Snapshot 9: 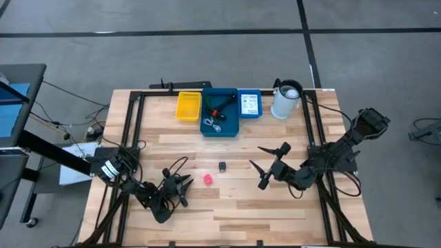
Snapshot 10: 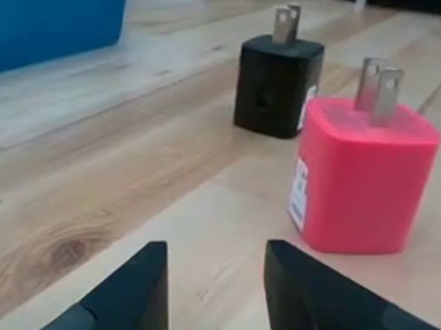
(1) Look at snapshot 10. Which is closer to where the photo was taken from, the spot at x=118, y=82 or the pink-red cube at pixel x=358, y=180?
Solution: pink-red cube at pixel x=358, y=180
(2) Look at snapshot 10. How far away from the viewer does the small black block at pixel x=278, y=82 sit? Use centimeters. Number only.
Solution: 22.6
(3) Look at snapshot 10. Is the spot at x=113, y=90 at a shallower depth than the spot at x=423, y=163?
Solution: No.
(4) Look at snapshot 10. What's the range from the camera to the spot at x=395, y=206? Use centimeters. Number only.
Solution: 15.8
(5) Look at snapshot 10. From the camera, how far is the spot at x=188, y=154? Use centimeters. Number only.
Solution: 21.3
